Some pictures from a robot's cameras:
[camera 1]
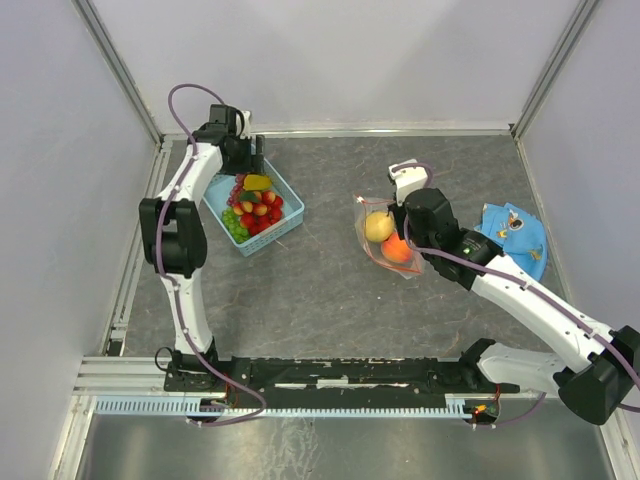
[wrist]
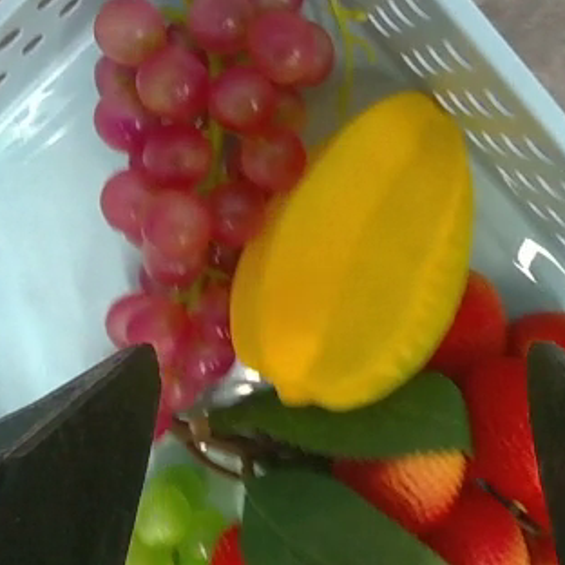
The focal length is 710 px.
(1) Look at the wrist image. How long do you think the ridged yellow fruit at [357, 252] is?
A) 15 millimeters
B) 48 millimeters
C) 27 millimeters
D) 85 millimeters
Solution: D)
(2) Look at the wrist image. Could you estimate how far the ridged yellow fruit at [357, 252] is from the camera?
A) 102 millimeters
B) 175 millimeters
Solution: B)
